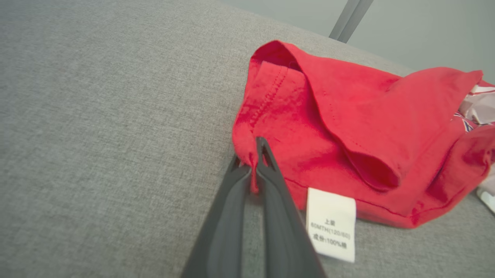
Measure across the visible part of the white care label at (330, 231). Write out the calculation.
Actual size ≈ 3.2 cm
Edges: (330, 256), (331, 192)
Size in the image = sqrt((331 - 330)^2 + (256 - 192)^2) = 64 px
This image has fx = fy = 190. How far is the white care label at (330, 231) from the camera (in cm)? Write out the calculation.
Depth = focal length * actual size / size in the image = 190 * 3.2 / 64 = 9.5 cm
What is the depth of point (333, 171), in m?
0.118
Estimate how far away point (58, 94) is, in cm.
11.9
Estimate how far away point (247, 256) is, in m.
0.091
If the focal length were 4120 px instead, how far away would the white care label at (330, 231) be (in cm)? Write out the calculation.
Depth = focal length * actual size / size in the image = 4120 * 3.2 / 64 = 206.0 cm
